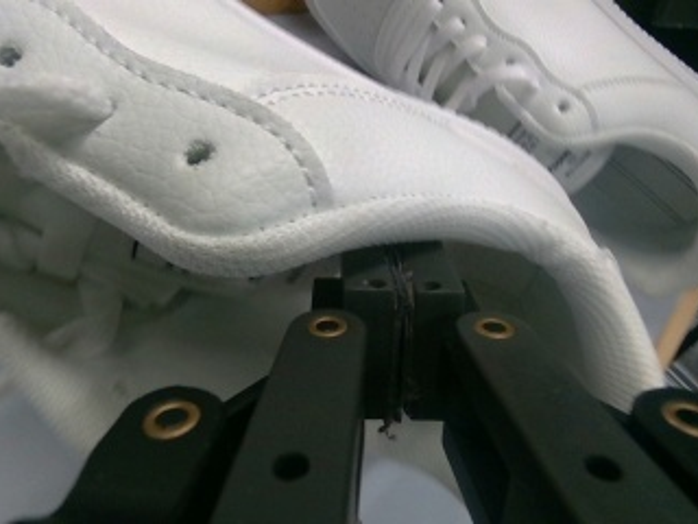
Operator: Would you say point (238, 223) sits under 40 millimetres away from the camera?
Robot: Nope
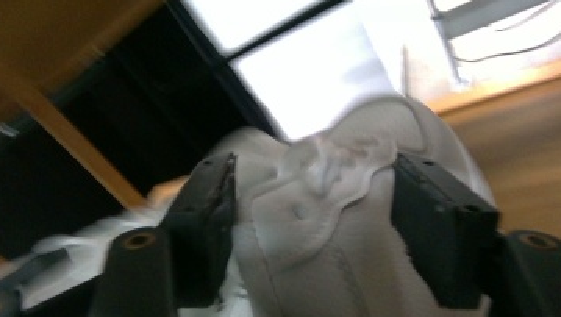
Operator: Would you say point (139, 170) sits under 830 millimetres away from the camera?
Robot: Nope
